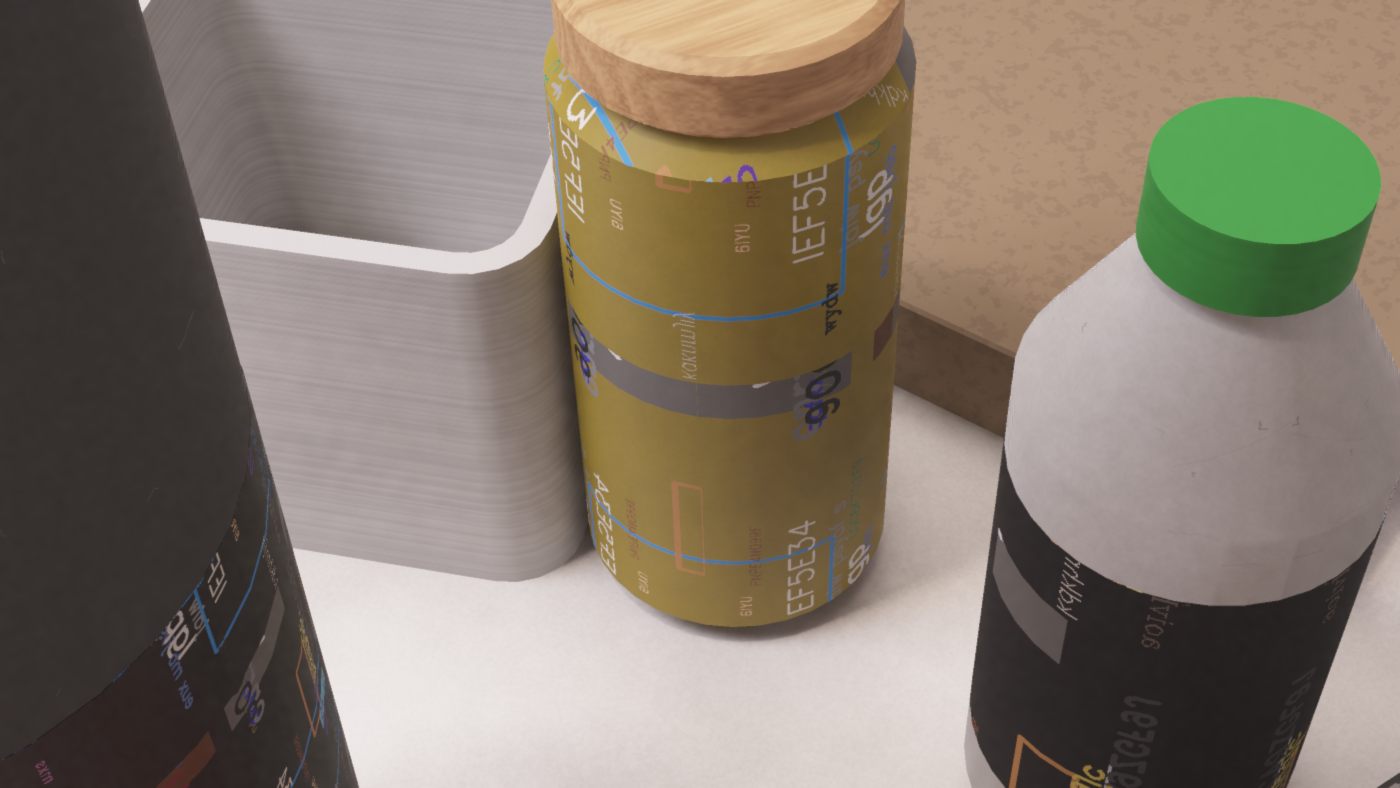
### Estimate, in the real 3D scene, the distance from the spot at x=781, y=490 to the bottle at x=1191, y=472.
About 4 inches

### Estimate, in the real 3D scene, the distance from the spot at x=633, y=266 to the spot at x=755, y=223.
About 1 inch

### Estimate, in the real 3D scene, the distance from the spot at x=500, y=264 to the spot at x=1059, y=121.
About 7 inches

